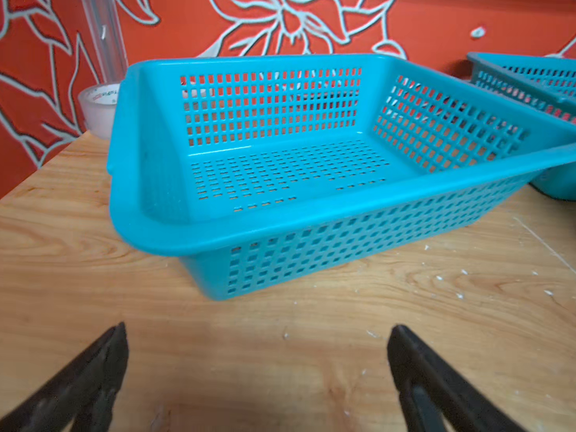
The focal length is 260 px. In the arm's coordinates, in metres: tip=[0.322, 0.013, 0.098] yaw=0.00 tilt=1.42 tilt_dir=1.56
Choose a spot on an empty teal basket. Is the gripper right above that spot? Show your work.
Empty teal basket: at (326, 209)
Spot straight below the gripper: (252, 422)
Error right in the image: about 0.031 m
Error up in the image: about 0.048 m
Image right, in the arm's axes = (cos(yaw), sin(yaw)) = (cos(0.00), sin(0.00)) = (1.000, 0.000)
Image up, in the arm's axes = (-sin(yaw), cos(yaw)) = (0.000, 1.000)
Move = error right * image right + error up * image up = 0.031 * (1.000, 0.000) + 0.048 * (0.000, 1.000) = (0.031, 0.048) m
New position = tip + move = (0.322, 0.013) + (0.031, 0.048) = (0.353, 0.061) m
Length of the move = sqrt(0.031^2 + 0.048^2) = 0.057 m
Lined up (within 0.02 m)? 0.057 >= 0.02, so no
